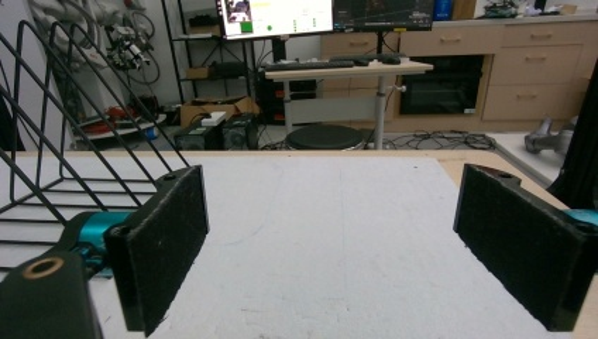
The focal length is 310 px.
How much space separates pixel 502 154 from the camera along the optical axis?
204.5 centimetres

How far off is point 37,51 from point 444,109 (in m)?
2.919

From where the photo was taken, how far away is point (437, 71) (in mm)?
2411

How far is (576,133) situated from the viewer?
0.933 m

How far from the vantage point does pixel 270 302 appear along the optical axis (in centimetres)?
19.6

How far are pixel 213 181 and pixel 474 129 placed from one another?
265.7 cm

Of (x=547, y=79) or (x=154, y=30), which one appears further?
(x=154, y=30)

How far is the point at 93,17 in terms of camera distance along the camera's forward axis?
2538 millimetres

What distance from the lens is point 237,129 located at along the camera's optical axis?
174.0cm

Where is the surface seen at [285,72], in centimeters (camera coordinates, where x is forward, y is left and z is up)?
(142.6, 6.3, 44.6)

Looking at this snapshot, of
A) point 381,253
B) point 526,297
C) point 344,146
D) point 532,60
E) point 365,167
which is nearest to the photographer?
point 526,297

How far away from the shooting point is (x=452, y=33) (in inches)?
87.70

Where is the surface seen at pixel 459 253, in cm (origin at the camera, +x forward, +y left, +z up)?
(23.0, -12.1, -6.4)

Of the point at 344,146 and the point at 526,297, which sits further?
the point at 344,146

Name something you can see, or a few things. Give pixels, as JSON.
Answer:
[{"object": "wire rack", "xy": [64, 133]}]

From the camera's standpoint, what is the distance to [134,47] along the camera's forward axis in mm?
2662

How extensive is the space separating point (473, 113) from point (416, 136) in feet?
1.573

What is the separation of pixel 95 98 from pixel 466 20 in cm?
306.6
